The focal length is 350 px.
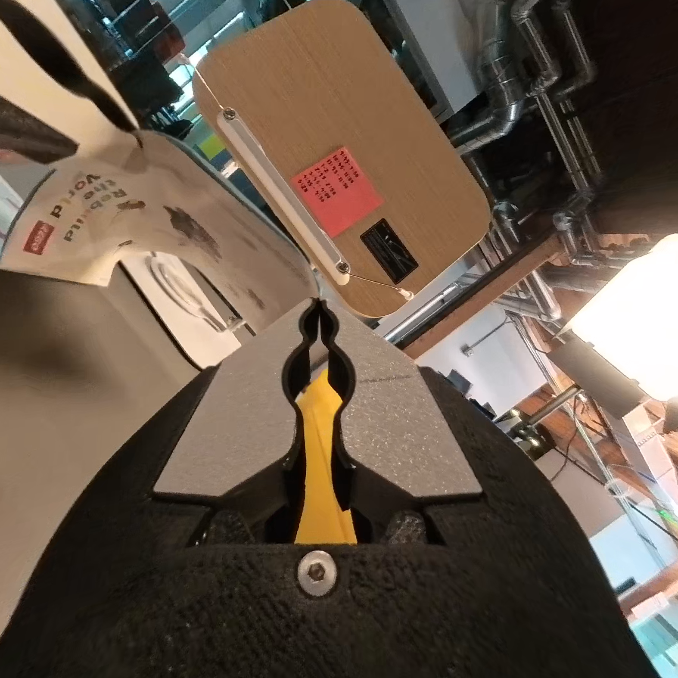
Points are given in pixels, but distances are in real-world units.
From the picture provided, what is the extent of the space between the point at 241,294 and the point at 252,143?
223mm

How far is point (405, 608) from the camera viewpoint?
0.048 m

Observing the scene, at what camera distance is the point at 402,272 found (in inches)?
16.00

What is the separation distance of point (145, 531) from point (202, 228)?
0.163 m

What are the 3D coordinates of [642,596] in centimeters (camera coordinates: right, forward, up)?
(375.1, 460.9, -318.3)

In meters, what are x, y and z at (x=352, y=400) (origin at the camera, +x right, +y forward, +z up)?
(0.003, 0.086, -0.015)

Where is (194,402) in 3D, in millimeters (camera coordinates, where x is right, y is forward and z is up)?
(-36, 83, -15)

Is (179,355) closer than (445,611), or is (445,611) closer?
(445,611)

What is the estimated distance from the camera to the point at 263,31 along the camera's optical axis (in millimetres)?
368

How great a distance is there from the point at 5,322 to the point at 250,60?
362 millimetres

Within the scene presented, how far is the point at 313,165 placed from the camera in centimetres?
37.9

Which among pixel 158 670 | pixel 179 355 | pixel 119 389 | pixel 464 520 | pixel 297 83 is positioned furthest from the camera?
pixel 297 83

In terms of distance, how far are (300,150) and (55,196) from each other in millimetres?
279

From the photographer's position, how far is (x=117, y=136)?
130 millimetres

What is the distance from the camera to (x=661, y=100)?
215.3 cm

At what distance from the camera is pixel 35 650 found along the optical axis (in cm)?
4.5

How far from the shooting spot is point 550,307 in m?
3.405

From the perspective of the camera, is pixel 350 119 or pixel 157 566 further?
pixel 350 119

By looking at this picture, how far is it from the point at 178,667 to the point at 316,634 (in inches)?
0.67

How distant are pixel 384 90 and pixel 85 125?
0.395 metres

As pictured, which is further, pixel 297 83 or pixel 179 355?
pixel 297 83

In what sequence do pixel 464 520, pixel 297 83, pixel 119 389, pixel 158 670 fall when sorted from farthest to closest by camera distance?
1. pixel 297 83
2. pixel 119 389
3. pixel 464 520
4. pixel 158 670

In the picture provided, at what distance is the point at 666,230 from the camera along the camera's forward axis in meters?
2.385
